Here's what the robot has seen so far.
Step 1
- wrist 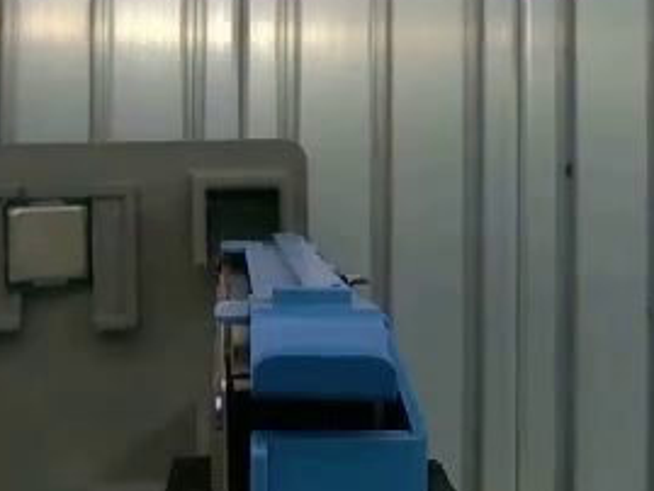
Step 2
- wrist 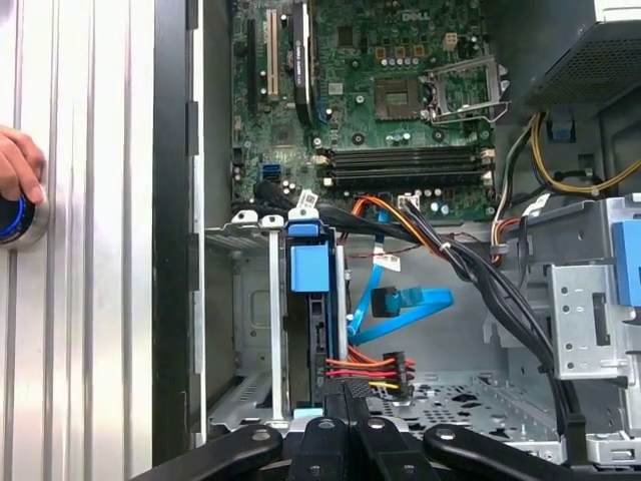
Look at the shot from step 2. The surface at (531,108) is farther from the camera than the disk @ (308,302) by 12 centimetres.
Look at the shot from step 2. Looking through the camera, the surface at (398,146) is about 37 centimetres away.
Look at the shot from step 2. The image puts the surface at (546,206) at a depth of 29 centimetres.
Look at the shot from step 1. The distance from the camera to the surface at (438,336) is 43 centimetres.
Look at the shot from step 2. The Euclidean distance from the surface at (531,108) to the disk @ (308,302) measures 27 centimetres.
